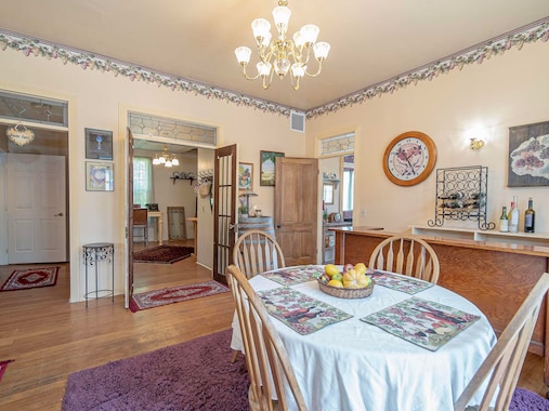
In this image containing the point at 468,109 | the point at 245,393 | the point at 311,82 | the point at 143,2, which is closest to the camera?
the point at 245,393

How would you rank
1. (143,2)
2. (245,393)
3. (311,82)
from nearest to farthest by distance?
(245,393) < (143,2) < (311,82)

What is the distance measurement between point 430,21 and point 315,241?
3.28 meters

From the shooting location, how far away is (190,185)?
8443 millimetres

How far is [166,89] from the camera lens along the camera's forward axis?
12.5ft

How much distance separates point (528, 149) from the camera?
276 cm

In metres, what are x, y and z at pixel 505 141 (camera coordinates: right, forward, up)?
(2.32, 2.93, 0.64)

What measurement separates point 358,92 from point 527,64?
192 centimetres

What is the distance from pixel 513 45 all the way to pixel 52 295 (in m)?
5.74

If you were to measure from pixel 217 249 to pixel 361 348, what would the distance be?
3540 millimetres

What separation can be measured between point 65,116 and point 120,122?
21.8 inches

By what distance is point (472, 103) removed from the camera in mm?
3143

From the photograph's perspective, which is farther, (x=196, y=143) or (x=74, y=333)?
(x=196, y=143)

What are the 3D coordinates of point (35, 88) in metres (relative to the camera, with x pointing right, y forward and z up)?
(-2.54, 3.00, 1.24)

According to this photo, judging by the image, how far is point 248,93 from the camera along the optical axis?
14.8 ft

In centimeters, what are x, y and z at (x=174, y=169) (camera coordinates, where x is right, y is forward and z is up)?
(-290, 820, 104)

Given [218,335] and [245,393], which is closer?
[245,393]

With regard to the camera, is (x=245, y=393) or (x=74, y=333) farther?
(x=74, y=333)

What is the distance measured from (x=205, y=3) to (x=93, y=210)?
99.6 inches

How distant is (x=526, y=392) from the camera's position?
1826 mm

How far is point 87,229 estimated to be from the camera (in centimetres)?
330

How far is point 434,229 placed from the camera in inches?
132

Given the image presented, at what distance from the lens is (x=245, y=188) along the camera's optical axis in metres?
4.56
